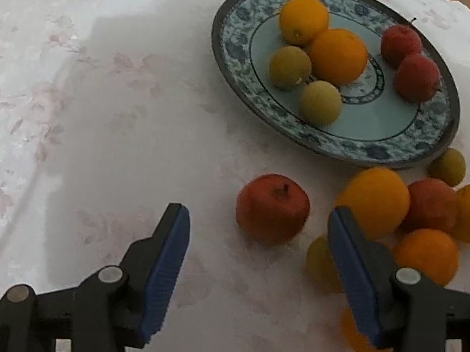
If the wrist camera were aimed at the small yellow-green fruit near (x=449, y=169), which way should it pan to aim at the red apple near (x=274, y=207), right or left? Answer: left
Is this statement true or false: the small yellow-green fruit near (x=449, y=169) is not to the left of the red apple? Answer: true
